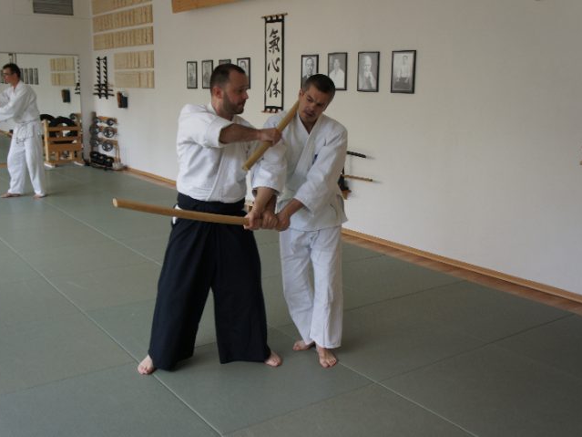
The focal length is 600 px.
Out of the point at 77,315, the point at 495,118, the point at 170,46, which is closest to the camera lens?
the point at 77,315

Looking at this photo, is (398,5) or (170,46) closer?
(398,5)

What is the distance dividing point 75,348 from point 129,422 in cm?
79

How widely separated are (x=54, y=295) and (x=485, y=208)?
2920mm

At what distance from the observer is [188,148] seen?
2461mm

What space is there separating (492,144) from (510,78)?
45cm

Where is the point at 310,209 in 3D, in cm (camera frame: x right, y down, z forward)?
(8, -4, 258)

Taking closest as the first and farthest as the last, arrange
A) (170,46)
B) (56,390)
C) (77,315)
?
(56,390) < (77,315) < (170,46)

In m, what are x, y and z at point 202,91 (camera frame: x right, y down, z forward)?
(-1.06, -1.53, 7.17)

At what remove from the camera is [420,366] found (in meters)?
2.78

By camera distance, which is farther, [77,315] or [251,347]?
[77,315]

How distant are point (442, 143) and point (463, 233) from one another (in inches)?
26.8

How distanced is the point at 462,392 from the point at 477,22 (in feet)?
8.71

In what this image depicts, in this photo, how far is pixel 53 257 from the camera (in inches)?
172

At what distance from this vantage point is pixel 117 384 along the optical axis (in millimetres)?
2518

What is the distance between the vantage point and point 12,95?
6357 millimetres

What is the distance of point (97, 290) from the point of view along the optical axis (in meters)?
3.71

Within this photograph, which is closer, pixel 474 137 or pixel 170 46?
pixel 474 137

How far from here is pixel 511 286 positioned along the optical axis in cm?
402

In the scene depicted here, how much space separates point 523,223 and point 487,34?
4.24 ft

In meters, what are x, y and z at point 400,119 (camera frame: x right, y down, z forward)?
(0.87, -0.78, 4.75)

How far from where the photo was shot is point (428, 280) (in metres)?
4.09

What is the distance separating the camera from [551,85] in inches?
147
